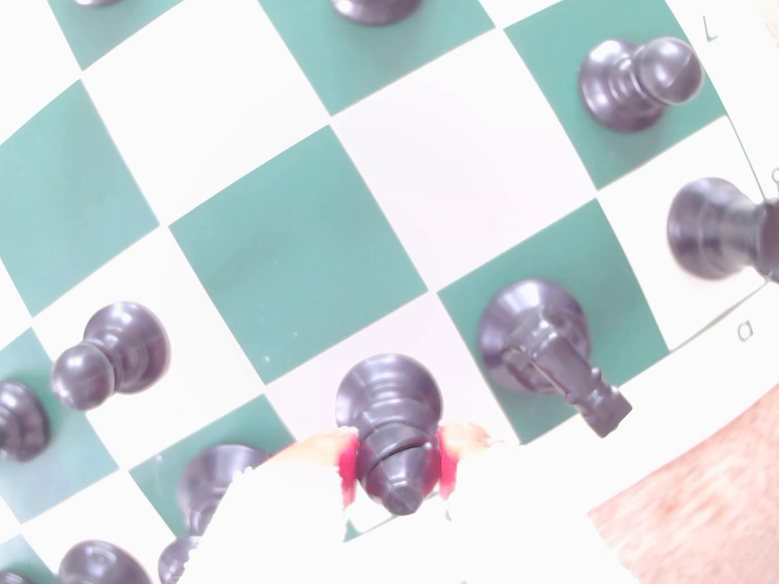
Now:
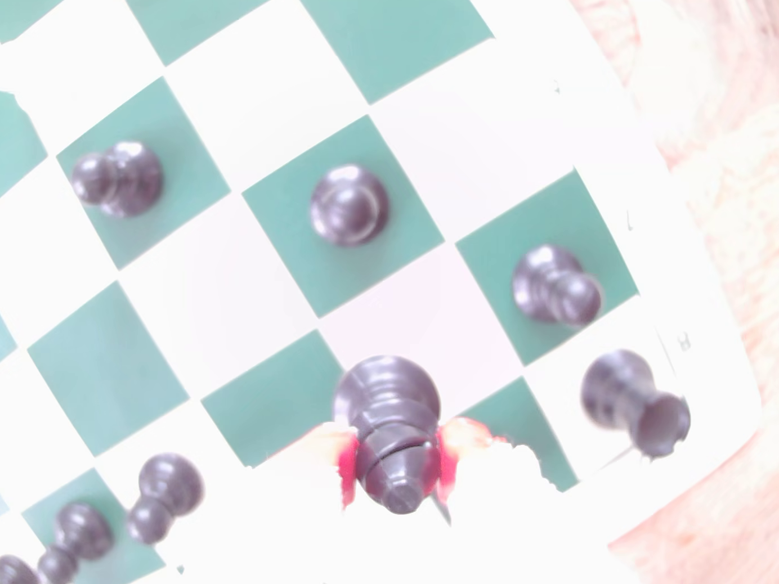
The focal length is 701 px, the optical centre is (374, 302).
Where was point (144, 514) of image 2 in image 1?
[76, 363]
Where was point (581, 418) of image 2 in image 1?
[671, 265]
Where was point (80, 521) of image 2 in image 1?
[10, 402]
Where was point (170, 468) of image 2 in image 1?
[123, 321]
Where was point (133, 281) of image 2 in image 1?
[99, 80]
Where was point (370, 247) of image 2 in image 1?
[400, 29]
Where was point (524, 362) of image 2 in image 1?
[597, 184]
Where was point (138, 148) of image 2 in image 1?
out of view
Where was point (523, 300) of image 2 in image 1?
[593, 103]
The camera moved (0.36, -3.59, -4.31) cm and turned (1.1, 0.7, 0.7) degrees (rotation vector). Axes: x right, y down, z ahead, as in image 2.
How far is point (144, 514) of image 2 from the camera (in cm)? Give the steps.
Match in image 1: (76, 363)
Lens distortion: too large to triangulate
Depth ~ 14.3 cm
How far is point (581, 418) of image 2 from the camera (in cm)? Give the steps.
Match in image 1: (671, 265)
Lens distortion: too large to triangulate
Depth ~ 17.3 cm
